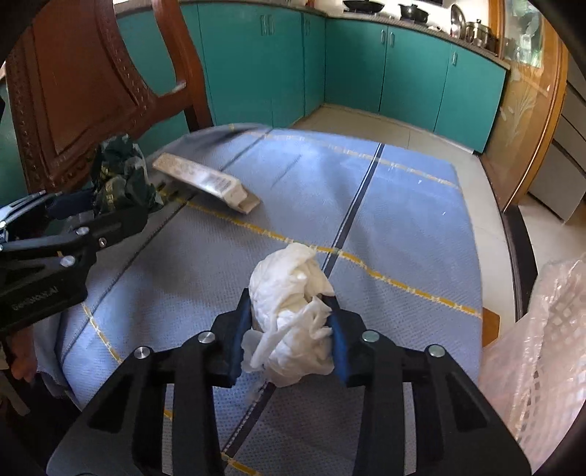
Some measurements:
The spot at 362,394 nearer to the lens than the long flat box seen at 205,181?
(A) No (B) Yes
B
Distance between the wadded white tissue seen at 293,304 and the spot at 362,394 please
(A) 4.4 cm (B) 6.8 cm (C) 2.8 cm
B
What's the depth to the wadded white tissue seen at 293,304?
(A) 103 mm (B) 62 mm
A
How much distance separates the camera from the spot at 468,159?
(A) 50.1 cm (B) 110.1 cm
B
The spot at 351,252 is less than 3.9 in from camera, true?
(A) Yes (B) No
B
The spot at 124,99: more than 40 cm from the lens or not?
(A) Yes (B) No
B
